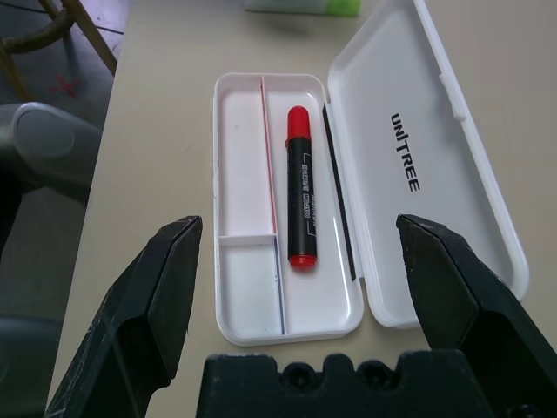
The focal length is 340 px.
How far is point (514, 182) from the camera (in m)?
0.274
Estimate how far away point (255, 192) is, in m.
0.246
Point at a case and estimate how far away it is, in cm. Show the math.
Location: (397, 148)
Edges: (214, 212), (480, 142)
Size in the image = √((480 - 214)² + (212 - 142)²) = 275 px
Real size ≈ 16.0 cm
Distance from the camera = focal length × real size / size in the image = 340 × 16.0 / 275 = 19.8 cm
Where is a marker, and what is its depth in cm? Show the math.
Location: (302, 239)
Edges: (288, 188), (312, 187)
Size in the image = √((312 - 288)² + (188 - 187)²) = 24 px
Real size ≈ 1.6 cm
Distance from the camera = focal length × real size / size in the image = 340 × 1.6 / 24 = 22.7 cm
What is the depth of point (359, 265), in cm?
22.3
